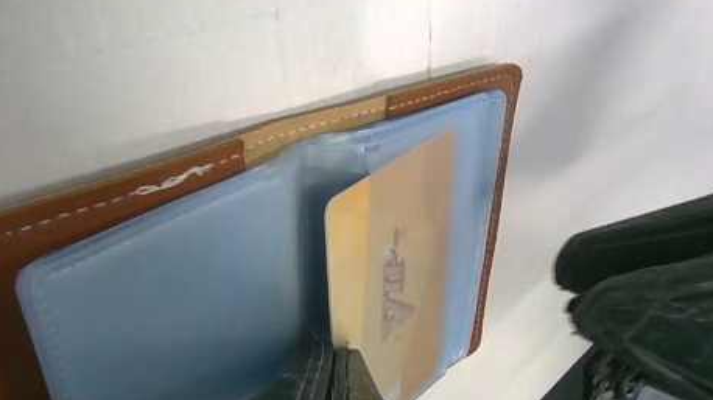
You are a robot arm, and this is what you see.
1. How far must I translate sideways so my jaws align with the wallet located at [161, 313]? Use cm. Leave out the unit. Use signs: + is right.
-3.0
